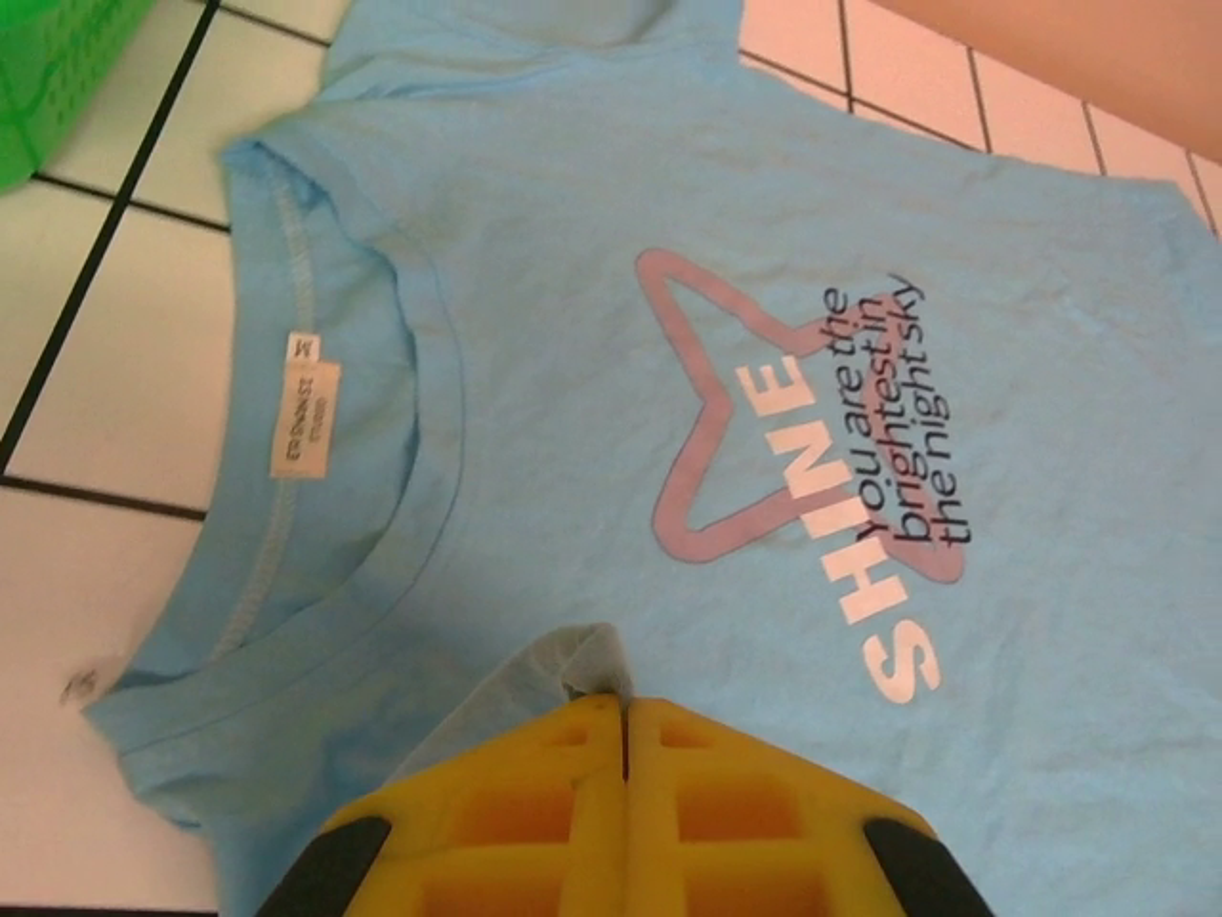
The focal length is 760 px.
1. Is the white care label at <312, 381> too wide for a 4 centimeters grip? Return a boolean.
False
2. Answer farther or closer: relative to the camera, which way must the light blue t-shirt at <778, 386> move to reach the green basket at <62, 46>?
closer
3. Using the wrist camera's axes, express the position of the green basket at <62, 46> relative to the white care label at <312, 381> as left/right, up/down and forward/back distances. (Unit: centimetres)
6.1 left, 9.3 up, 2.9 back
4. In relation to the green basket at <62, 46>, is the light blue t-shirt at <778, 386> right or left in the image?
right
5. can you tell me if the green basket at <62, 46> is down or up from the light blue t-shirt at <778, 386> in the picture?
up
